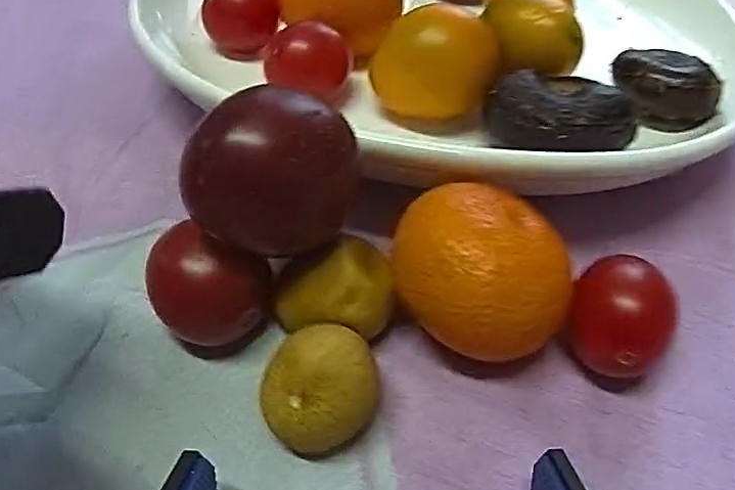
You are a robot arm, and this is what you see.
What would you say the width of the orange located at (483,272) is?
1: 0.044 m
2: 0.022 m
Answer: 1
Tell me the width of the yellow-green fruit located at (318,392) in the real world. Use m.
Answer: 0.026 m
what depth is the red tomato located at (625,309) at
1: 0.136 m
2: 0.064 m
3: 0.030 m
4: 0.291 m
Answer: 1
